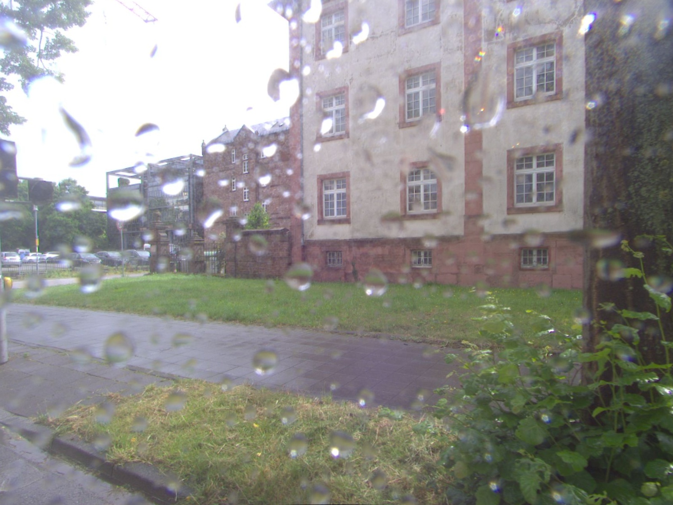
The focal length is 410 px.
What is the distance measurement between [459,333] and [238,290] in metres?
7.87

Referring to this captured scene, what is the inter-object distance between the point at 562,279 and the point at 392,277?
18.5ft

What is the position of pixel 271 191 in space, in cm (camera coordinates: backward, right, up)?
(-5884, -929, 837)

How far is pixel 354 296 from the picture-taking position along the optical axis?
1068 centimetres

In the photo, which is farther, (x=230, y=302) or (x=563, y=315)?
(x=230, y=302)

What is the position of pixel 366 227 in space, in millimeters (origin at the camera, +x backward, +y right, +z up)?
(-16353, 1188, 947)

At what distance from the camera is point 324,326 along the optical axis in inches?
281

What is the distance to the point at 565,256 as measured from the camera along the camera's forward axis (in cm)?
1277

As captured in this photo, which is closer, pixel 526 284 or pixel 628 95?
pixel 628 95

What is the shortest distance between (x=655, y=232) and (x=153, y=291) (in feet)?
42.1

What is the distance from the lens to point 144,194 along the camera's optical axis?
2996 inches

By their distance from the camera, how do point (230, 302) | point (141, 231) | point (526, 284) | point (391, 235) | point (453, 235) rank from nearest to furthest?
point (230, 302) → point (526, 284) → point (453, 235) → point (391, 235) → point (141, 231)

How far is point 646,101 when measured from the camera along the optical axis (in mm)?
1853

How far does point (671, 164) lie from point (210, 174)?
68.6m

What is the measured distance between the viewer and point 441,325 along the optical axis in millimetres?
6662

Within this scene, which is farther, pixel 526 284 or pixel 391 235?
pixel 391 235

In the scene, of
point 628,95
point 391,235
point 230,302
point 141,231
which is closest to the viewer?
point 628,95

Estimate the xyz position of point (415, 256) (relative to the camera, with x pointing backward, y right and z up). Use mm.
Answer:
(-15369, 2929, -131)

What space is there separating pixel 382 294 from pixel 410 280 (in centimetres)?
475

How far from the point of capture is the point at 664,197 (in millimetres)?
1813

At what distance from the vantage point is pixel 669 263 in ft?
5.88

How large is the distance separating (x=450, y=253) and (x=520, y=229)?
2360mm

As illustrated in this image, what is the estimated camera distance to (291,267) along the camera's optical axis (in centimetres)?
1816
